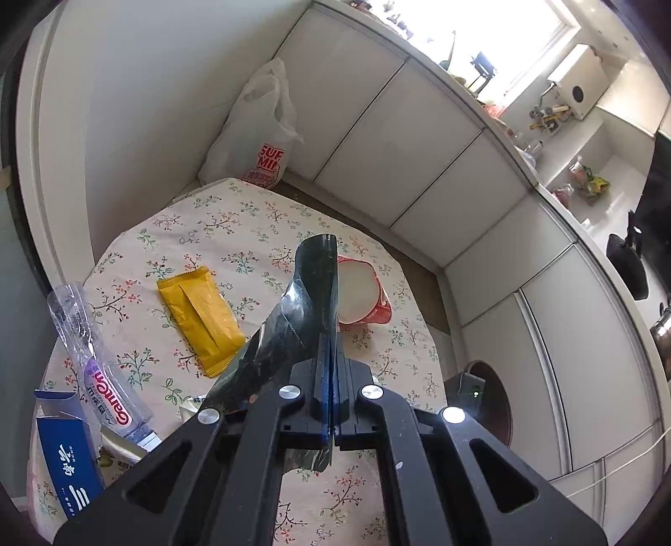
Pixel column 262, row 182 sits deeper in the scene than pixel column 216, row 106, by 10 inches.
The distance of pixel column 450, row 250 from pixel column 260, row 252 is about 42 inches.
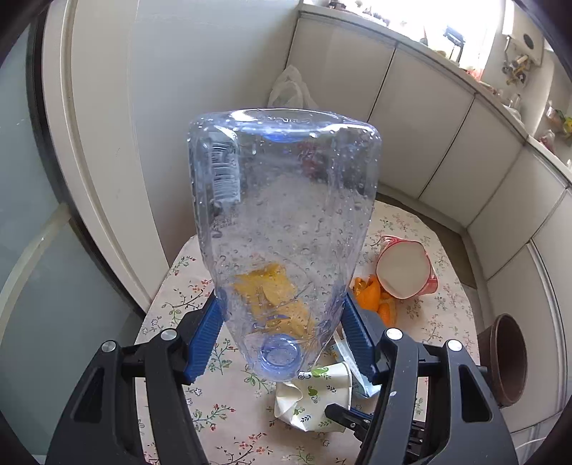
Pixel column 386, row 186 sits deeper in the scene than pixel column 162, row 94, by 28 inches.
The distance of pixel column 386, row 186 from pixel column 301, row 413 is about 41 inches.
